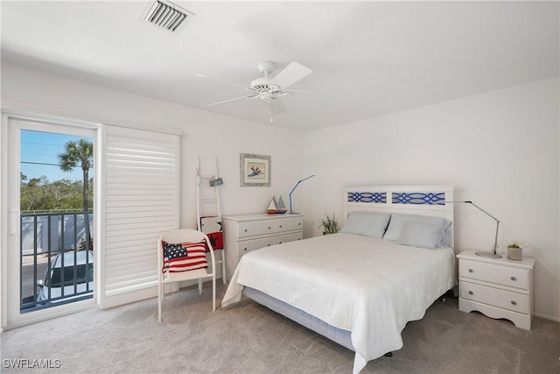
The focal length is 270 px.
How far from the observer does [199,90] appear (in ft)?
10.0

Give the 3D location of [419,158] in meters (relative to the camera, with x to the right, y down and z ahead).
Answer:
(1.92, -0.40, 3.68)

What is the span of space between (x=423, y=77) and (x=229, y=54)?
1935mm

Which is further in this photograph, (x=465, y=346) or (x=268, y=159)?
(x=268, y=159)

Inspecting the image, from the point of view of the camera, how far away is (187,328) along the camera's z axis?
2.51 m

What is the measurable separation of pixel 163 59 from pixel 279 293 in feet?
7.57

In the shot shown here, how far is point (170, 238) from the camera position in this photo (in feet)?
10.8

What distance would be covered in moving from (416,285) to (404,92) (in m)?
2.13

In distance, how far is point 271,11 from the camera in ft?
5.61

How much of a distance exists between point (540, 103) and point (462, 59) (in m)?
1.24

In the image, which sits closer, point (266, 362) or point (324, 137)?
point (266, 362)

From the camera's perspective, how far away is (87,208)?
10.0ft

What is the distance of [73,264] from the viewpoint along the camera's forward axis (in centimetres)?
304

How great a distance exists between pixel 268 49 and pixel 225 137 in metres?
2.09

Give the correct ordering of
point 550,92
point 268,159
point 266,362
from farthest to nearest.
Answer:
point 268,159, point 550,92, point 266,362

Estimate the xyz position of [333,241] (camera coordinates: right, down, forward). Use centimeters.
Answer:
(67, 68, 336)

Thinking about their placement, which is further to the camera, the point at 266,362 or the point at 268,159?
the point at 268,159

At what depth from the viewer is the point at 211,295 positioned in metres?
3.35

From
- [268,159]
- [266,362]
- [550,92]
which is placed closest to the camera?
[266,362]

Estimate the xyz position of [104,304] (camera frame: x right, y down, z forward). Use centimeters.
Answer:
(-192, 129, 294)

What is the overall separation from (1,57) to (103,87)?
0.80 m

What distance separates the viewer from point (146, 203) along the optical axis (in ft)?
10.6

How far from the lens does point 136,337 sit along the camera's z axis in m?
2.36
